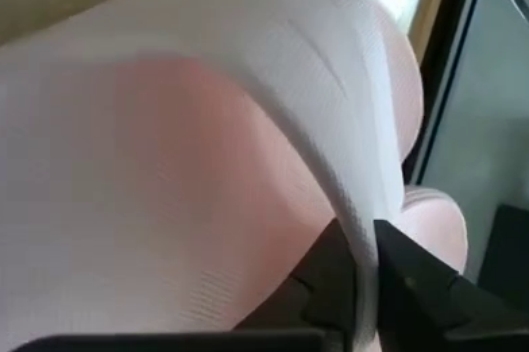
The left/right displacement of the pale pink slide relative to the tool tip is 6.7 cm left.
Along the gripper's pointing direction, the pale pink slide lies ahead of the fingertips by 2.7 cm.
